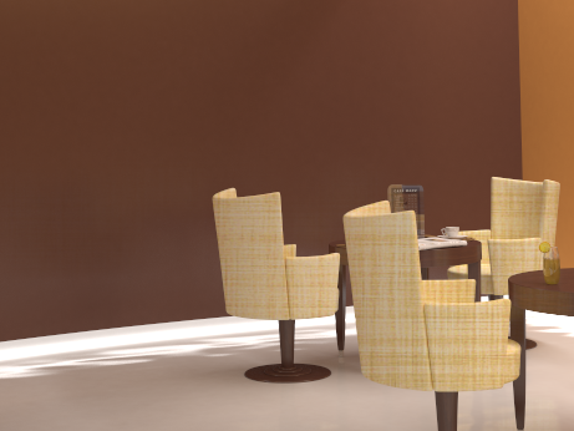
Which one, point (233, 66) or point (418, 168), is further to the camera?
point (418, 168)

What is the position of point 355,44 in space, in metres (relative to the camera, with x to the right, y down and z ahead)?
(0.49, -1.22, 7.82)

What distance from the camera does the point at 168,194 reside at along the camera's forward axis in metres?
7.31

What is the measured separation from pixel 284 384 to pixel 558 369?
152 cm

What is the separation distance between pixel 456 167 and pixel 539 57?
3.27ft

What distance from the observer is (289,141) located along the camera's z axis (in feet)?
25.2

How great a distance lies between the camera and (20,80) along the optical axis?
673 cm

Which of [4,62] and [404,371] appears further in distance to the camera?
[4,62]

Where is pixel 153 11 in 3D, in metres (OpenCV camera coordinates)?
(-0.88, -1.34, 7.19)

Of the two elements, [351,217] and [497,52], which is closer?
[351,217]

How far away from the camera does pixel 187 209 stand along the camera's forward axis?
7.38 metres

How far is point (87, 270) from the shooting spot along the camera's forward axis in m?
7.05

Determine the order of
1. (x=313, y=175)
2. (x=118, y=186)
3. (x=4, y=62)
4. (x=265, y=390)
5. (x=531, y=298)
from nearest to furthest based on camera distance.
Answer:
1. (x=531, y=298)
2. (x=265, y=390)
3. (x=4, y=62)
4. (x=118, y=186)
5. (x=313, y=175)

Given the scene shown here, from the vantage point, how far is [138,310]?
725 cm

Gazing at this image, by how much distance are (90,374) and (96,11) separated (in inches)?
91.1

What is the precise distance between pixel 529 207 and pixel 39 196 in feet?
10.1

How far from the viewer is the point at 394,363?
13.8ft

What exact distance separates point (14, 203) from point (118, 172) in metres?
0.73

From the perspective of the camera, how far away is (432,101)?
8.06 metres

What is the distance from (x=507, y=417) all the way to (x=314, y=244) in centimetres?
286

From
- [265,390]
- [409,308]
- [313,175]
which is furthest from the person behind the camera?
[313,175]

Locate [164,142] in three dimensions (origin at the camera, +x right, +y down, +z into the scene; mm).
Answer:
(-808, -483, 7279)

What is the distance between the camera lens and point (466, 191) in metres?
8.18
